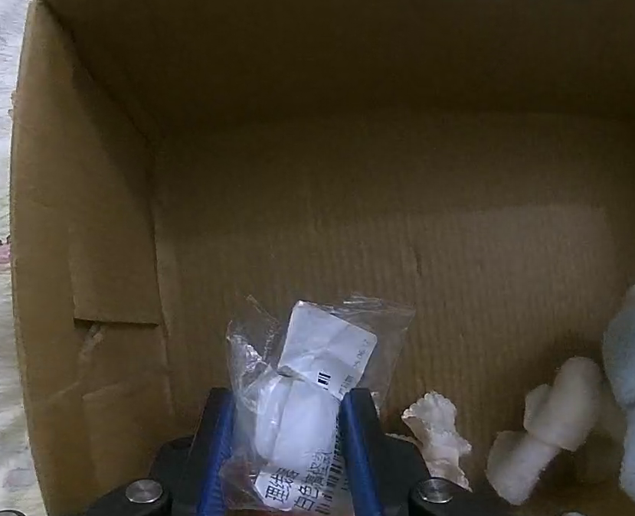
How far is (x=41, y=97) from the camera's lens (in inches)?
3.60

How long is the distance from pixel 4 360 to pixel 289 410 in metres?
0.163

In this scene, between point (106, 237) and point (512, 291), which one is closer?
point (106, 237)

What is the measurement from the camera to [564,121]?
0.665ft

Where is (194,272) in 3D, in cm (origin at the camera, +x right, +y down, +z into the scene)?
(-4.9, 0.6, 18.2)

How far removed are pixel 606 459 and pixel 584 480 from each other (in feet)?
0.043

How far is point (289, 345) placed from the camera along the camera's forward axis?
0.390ft

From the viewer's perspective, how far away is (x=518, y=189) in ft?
0.642

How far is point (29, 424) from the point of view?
7.5cm

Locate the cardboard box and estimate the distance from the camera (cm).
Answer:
(80,186), 11.3 cm

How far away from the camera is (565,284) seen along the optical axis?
19.1 cm

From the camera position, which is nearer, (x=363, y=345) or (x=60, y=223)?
(x=60, y=223)

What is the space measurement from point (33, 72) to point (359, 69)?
10.6 centimetres

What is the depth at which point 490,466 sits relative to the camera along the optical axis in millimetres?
171

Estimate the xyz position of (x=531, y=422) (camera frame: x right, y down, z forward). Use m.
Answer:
(0.085, 0.064, 0.164)

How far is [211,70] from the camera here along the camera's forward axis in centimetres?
14.1

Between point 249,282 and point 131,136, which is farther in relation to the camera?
point 249,282

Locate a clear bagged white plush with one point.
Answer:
(304, 408)

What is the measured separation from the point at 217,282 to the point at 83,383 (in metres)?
0.085
